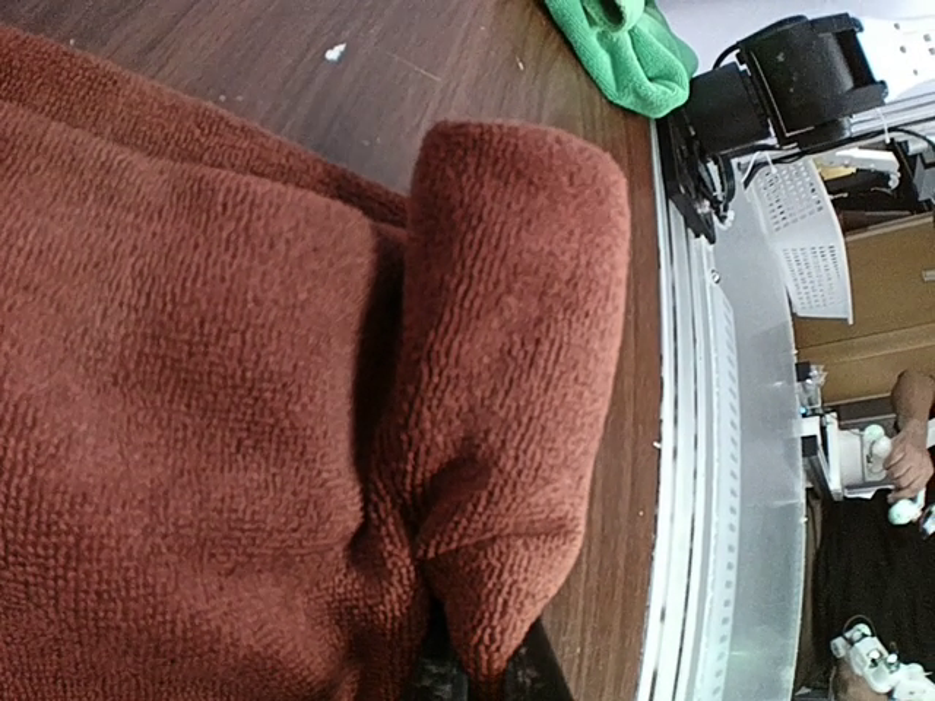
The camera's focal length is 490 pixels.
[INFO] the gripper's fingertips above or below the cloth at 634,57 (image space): Below.
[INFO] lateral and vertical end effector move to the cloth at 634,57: 7.9 cm right / 14.6 cm up.
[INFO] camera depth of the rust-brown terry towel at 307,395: 6.9 cm.
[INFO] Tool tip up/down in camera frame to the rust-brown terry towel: Up.
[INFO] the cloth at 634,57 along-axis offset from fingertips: 20.4 cm.
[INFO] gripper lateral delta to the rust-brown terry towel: 2.6 cm left.
